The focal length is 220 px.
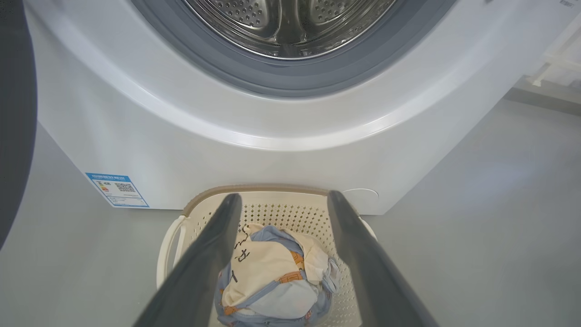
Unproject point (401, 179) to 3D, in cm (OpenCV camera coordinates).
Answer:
(19.9, 3.6, 39.7)

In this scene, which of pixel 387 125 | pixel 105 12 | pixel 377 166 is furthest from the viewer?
pixel 377 166

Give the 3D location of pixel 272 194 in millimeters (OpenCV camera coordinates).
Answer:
(-27, 61, 387)

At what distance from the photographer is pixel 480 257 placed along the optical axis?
1.632 ft

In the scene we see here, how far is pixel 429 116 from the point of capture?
28.4 cm

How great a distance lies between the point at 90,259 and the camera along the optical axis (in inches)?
14.86

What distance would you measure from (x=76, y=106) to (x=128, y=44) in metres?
0.102

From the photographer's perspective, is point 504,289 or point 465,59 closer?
point 465,59

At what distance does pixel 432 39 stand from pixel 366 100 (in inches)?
3.55

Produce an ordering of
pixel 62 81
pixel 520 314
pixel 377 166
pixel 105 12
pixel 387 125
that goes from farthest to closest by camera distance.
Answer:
1. pixel 520 314
2. pixel 377 166
3. pixel 387 125
4. pixel 62 81
5. pixel 105 12

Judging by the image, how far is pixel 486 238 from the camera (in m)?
0.535

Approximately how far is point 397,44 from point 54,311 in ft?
1.963

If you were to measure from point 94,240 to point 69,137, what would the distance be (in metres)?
0.224

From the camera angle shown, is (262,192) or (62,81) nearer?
(62,81)

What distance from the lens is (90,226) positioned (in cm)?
41.1

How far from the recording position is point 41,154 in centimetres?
48.4

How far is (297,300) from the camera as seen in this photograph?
32.2 centimetres

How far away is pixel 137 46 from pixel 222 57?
3.09 inches

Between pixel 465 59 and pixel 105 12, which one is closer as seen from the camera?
pixel 105 12

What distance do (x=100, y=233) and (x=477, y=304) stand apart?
2.428ft

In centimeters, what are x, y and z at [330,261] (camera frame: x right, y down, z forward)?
(7.6, 18.5, 40.5)

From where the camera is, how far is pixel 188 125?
0.906 feet

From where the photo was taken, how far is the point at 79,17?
18.4cm
